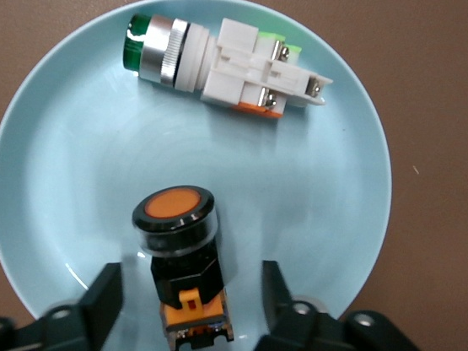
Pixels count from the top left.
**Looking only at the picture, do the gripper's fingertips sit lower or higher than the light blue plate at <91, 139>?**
lower

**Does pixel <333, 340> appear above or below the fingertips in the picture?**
below

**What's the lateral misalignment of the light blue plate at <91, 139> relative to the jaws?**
left by 1.9 in

